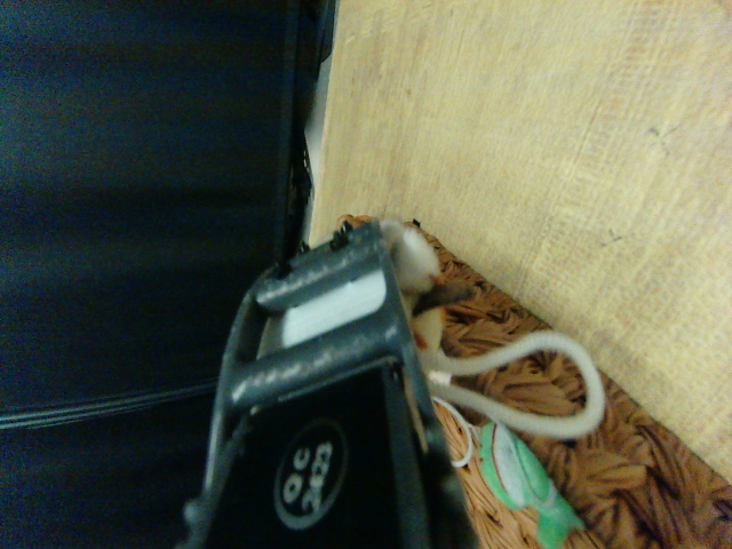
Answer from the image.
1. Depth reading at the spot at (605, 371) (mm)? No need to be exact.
It's about 147mm away.
